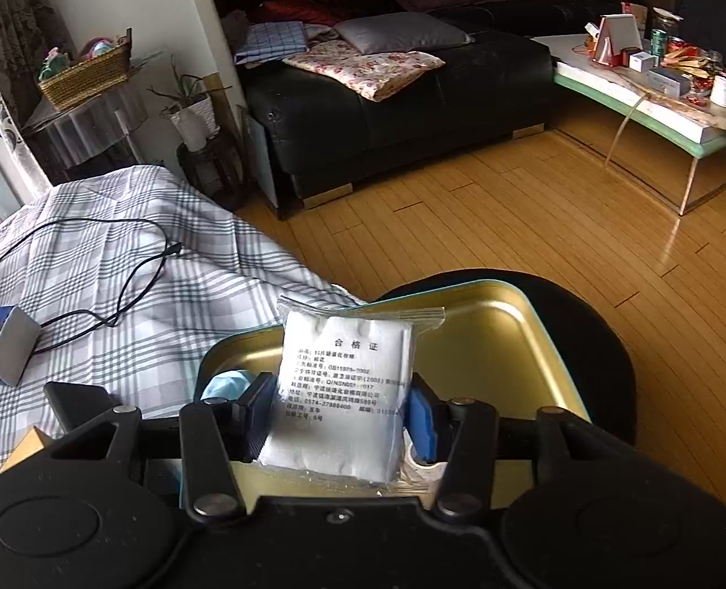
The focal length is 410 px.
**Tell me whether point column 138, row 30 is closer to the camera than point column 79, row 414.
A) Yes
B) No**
B

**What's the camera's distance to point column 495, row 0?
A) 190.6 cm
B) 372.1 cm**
A

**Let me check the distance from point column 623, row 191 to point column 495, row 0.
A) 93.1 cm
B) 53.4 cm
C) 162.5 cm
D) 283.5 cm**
C

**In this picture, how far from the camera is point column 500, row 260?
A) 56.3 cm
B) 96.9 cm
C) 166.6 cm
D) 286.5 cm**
B

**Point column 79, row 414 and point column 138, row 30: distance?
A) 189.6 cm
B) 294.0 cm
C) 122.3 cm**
C

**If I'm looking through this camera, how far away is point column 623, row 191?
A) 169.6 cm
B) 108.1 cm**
B

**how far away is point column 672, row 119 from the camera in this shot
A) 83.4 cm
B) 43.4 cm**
A

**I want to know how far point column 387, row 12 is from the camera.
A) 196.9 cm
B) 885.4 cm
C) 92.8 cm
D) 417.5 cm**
A

